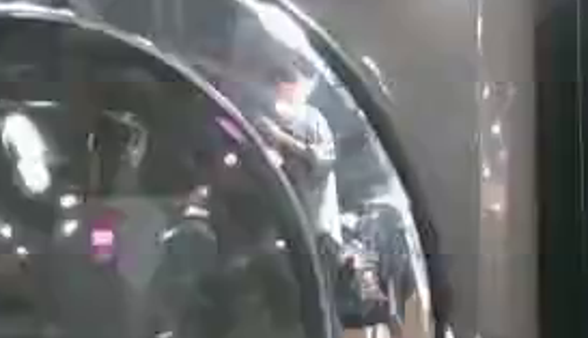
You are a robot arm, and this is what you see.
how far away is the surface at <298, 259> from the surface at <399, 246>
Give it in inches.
Straight line: 2.4 inches.

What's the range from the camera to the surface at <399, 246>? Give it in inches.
The camera is 17.0 inches from the surface at <399, 246>.

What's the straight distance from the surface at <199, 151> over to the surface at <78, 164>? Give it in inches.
My estimate is 3.5 inches.

